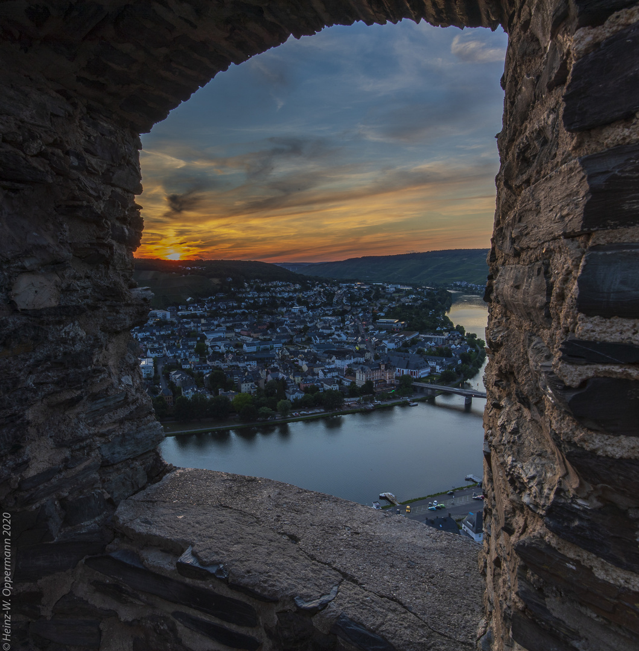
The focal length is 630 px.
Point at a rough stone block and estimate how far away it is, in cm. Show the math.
Position in the image: (172, 588)
Endpoints: (90, 558), (256, 620)
Span in pixels = √((256 − 90)² + (620 − 558)²) = 177 px
Real span ≈ 40.0 cm
Depth = focal length × real span ÷ span in pixels = 630 × 40.0 ÷ 177 = 142.4 cm
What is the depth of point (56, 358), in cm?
143.6
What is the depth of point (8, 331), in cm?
140.6
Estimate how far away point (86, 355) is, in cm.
146.0
